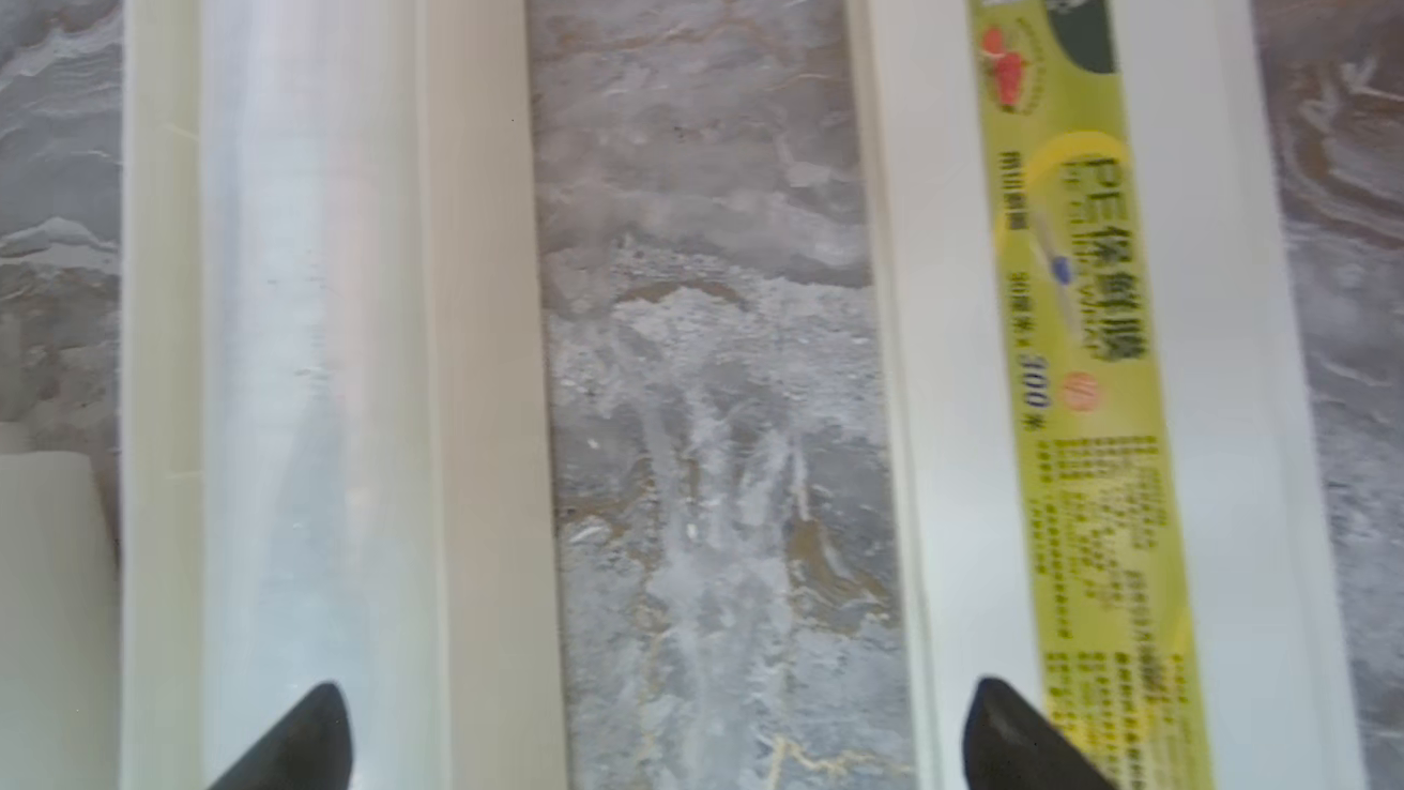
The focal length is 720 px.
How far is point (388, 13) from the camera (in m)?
0.176
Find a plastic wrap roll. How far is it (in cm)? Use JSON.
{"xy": [311, 237], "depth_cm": 16.5}
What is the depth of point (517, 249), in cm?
21.2
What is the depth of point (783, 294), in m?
0.210
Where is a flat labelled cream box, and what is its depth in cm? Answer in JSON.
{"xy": [1066, 237], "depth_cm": 17.0}
